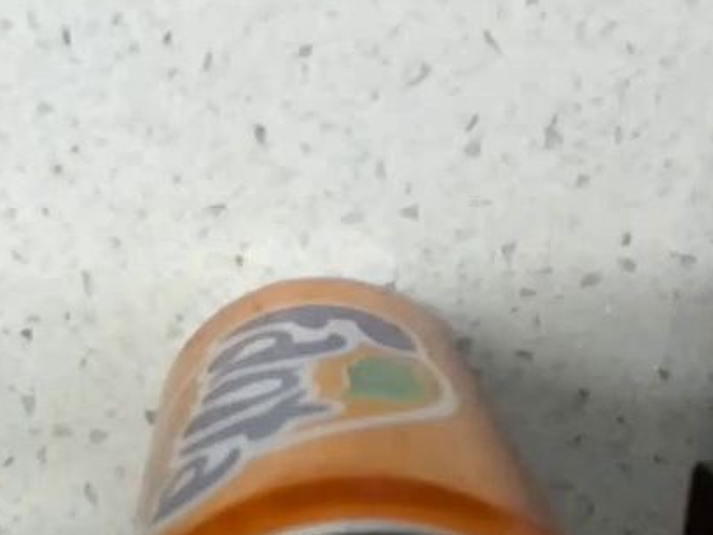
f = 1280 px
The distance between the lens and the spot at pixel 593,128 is 22.4 cm.
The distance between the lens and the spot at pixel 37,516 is 23.1 cm.
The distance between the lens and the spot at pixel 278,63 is 21.7 cm.
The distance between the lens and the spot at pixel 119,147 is 21.8 cm.
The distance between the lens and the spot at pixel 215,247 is 22.3 cm.
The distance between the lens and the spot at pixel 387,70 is 21.9 cm.
